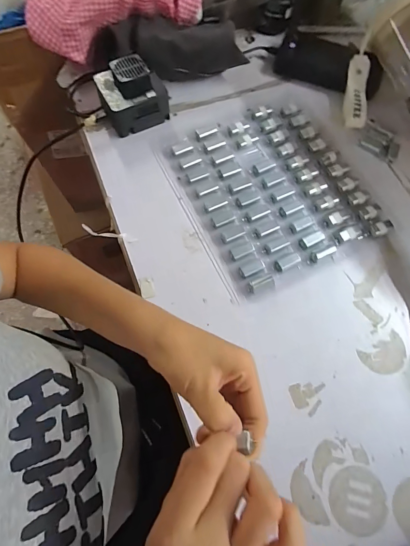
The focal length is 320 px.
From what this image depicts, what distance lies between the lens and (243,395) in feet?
0.762

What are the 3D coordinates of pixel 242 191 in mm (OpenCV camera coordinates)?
(47, -103, 409)

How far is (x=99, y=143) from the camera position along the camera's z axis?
0.437 meters

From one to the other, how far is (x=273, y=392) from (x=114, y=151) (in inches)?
14.10

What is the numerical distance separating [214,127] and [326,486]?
0.436m

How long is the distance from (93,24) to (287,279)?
0.416 meters

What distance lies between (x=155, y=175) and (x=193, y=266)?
0.136m

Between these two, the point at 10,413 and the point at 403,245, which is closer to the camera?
the point at 10,413

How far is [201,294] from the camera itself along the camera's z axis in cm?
37.0

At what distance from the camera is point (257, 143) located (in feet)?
1.435

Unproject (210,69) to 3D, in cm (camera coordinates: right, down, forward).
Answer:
(0.8, -28.9, 45.8)

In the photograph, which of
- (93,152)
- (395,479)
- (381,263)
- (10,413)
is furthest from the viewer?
(93,152)

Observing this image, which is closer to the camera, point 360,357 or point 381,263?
point 360,357

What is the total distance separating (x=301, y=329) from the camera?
359mm

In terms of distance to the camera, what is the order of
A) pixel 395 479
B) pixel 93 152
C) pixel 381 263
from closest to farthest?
1. pixel 395 479
2. pixel 381 263
3. pixel 93 152

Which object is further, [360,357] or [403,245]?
[403,245]

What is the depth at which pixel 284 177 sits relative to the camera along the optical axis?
41.8 cm

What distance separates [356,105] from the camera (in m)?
0.452

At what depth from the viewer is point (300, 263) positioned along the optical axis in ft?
1.240

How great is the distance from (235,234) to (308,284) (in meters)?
0.103

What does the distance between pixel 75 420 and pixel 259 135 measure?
40.0 centimetres

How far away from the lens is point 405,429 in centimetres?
32.6

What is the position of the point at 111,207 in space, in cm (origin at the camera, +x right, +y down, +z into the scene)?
(-11.7, -8.3, 40.5)
